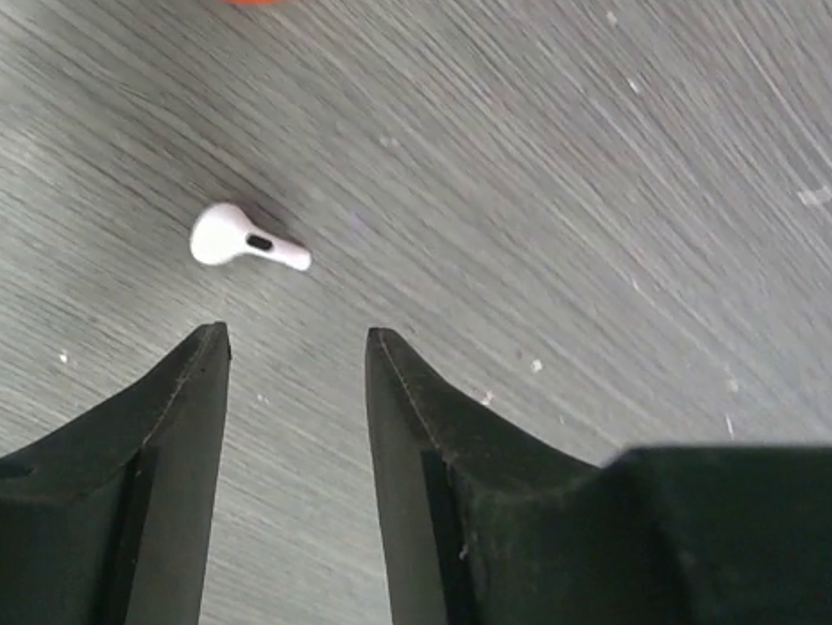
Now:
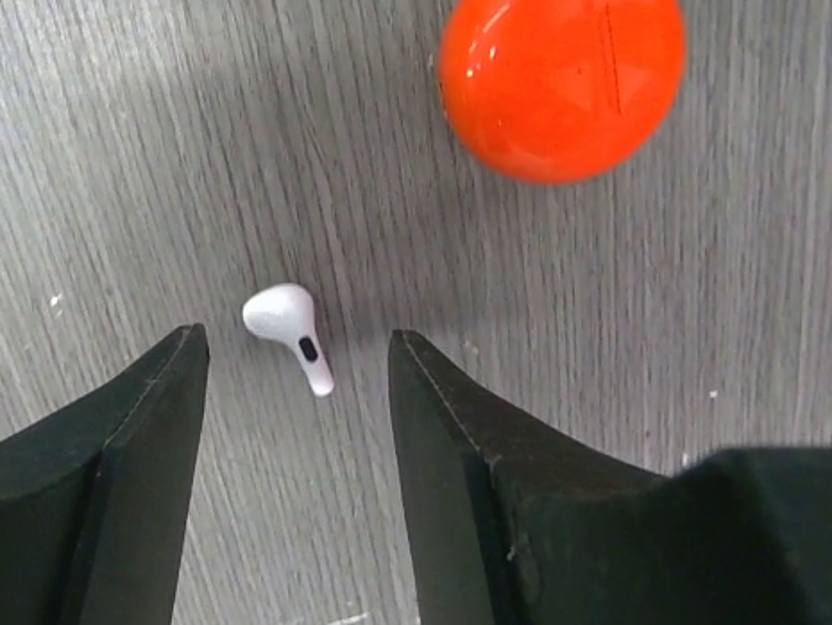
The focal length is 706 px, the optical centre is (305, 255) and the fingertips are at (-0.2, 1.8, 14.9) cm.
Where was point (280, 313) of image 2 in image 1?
[220, 234]
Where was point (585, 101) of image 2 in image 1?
out of view
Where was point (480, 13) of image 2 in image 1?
out of view
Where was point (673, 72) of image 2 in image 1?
out of view
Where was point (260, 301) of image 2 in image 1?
[199, 237]
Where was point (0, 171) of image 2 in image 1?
out of view
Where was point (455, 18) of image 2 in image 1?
out of view
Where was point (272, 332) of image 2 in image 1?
[227, 252]
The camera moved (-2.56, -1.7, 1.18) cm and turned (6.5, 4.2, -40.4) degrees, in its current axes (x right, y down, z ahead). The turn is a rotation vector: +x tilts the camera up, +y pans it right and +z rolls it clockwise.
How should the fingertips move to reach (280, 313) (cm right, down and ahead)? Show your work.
Same point in image 1: (220, 234)
Lens distortion: small
Without the rotation = (220, 234) rotated by (-6.5, -4.2, 40.4) degrees = (178, 240)
Disparity in x = 178 - 280 = -102 px
Pixels from centre = 178 - 305 = -127 px
Depth = (focal length · move right - pixels from centre · move ahead) / disparity = (706 · (-2.56) - (-127) · 1.18) / (-102) = (-1807.36 - (-149.86)) / (-102) = -1657.5 / (-102) = 16.2 cm
Right of the camera = (x - centre x) · depth / focal length = (280 - 305) · 16.2 / 706 = -0.6 cm
Down from the camera = (y - centre y) · depth / focal length = (313 - 255) · 16.2 / 706 = 1.3 cm
From the fingertips = (right, down, depth) - fingertips = (-0.6, 1.3, 16.2) - (-0.2, 1.8, 14.9) = (-0.4, -0.5, 1.3) cm
Would the fingertips close on that exact spot? maybe
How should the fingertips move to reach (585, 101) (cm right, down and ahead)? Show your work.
Same point in image 1: out of view, so can't triangulate
Estimated depth ≈ 13.8 cm
Right of the camera = (x - centre x) · depth / focal length = (585 - 305) · 13.8 / 706 = 5.5 cm
Down from the camera = (y - centre y) · depth / focal length = (101 - 255) · 13.8 / 706 = -3.0 cm
From the fingertips = (right, down, depth) - fingertips = (5.5, -3.0, 13.8) - (-0.2, 1.8, 14.9) = (5.7, -4.8, -1.1) cm
Would the fingertips close on that exact spot? no
